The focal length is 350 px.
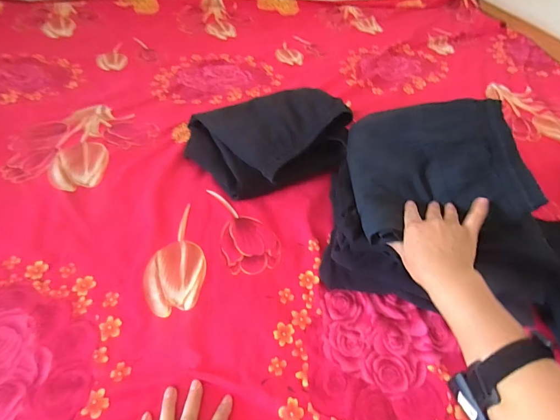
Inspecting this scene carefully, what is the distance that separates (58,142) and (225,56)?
612 millimetres

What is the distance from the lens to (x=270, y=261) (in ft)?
1.94

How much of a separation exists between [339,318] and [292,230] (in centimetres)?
17.4

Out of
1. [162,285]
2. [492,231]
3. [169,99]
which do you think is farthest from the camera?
[169,99]

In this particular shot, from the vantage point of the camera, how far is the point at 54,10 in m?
1.33

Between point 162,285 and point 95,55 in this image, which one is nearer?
point 162,285

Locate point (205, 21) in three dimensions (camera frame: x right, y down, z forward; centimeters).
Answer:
(-29.0, -74.0, 135.6)

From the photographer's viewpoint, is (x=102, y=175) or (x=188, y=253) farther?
(x=102, y=175)

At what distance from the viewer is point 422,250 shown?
0.42 metres

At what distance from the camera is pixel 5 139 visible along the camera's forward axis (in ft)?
2.58

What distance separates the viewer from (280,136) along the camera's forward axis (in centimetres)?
69.5

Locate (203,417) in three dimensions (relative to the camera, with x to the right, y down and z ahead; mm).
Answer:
(-90, 242, 426)

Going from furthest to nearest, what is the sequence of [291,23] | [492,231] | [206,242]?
1. [291,23]
2. [206,242]
3. [492,231]

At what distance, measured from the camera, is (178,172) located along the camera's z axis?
71.5cm

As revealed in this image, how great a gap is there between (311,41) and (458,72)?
517 millimetres

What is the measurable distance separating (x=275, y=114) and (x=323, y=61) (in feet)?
1.82

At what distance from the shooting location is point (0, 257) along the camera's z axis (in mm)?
572

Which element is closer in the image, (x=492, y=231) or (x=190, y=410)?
(x=190, y=410)

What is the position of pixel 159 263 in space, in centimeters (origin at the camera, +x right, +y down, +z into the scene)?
(-19.2, 8.4, 56.8)

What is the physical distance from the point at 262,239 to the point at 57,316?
317mm

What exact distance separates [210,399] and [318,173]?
1.398 feet

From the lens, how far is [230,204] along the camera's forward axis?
0.66 meters

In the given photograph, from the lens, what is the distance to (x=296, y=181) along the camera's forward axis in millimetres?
683
